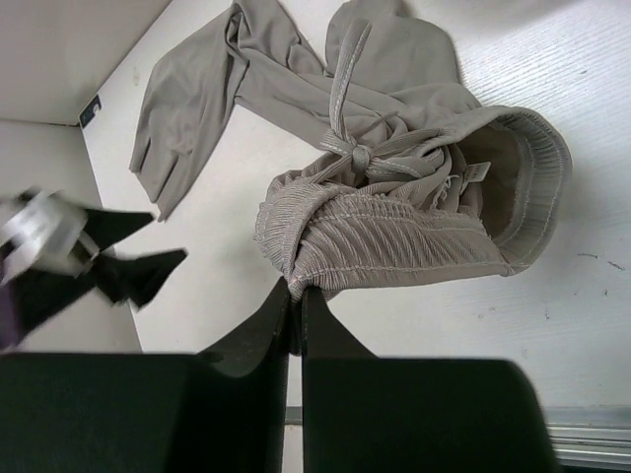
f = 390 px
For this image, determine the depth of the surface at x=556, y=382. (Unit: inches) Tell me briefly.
Looking through the camera, the surface at x=556, y=382 is about 14.8 in away.
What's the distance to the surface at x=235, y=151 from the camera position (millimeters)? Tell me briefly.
Measured from the camera, the surface at x=235, y=151 is 601 mm away.
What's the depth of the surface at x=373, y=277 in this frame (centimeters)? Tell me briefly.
The camera sees the surface at x=373, y=277 at a depth of 14.0 cm.
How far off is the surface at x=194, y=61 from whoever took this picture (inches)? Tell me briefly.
The distance from the camera to the surface at x=194, y=61 is 24.8 in.
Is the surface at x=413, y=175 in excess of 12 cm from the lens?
Yep.
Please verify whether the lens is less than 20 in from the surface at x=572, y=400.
Yep.
